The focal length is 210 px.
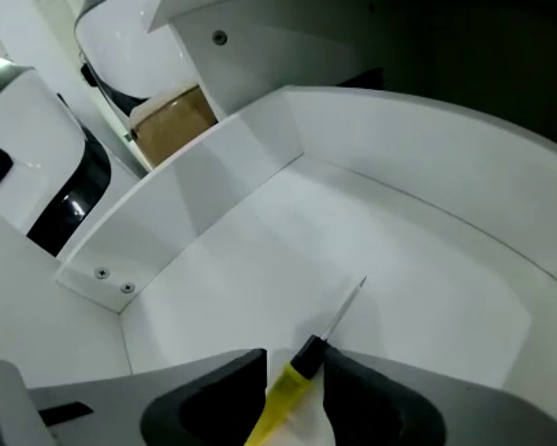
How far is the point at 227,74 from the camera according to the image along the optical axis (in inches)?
7.48

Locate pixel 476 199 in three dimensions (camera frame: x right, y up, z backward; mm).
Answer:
(145, 22, -114)

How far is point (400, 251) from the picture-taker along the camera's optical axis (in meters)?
0.156

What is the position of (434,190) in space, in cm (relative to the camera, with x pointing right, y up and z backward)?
(12.7, 2.9, -14.3)

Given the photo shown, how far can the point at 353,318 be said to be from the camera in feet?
0.449

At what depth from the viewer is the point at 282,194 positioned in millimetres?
235

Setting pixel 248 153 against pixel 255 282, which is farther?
pixel 248 153

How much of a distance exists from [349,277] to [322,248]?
0.122ft

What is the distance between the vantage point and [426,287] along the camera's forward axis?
5.19 inches

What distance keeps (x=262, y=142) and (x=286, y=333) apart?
0.195 meters

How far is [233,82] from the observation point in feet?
0.647

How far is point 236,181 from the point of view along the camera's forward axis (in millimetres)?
231

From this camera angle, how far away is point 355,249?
17.2 centimetres

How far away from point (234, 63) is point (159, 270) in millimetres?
236

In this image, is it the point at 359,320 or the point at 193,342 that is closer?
the point at 359,320

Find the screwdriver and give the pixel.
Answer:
[279,405]

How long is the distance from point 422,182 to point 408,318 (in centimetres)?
11.0

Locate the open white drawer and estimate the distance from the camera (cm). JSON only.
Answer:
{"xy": [264, 238], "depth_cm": 20.8}

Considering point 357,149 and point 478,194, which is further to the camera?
point 357,149
